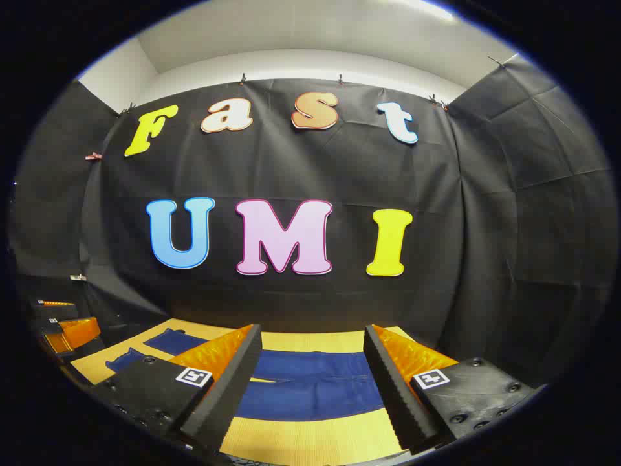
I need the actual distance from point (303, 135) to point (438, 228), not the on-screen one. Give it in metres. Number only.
0.722
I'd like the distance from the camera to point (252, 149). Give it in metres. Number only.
0.731
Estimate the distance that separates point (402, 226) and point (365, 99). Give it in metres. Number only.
0.707
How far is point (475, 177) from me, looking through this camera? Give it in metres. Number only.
0.689
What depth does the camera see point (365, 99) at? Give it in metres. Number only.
0.778
